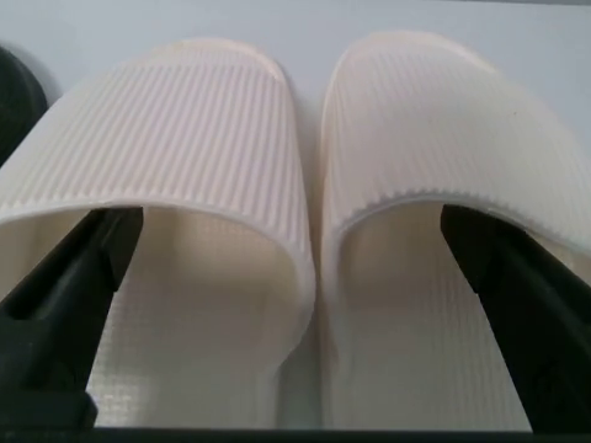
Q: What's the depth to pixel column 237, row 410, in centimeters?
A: 14.3 cm.
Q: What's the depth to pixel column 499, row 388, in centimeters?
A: 14.4 cm.
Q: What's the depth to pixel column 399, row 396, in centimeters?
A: 14.6 cm.
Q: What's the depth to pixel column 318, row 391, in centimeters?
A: 15.2 cm.
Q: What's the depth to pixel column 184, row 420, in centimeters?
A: 14.1 cm.
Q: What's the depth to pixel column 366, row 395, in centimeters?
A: 14.7 cm.
